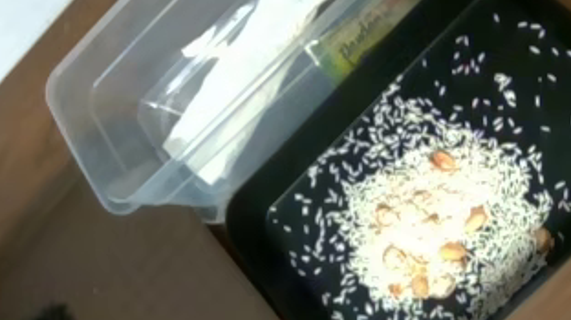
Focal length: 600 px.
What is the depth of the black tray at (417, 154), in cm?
40.7
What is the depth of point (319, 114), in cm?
43.0
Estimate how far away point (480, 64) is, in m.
0.420
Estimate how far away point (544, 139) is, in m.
0.394
